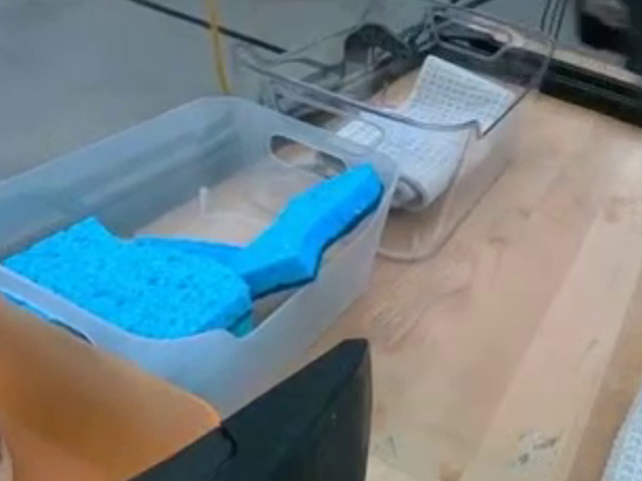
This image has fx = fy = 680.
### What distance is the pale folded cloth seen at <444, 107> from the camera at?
60.9 centimeters

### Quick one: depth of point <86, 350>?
27.6 centimeters

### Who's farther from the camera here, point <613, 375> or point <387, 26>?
Point <387, 26>

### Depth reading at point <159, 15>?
342.2 centimeters

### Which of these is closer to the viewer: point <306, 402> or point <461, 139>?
Point <306, 402>

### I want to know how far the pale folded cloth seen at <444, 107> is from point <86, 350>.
42.1 centimeters

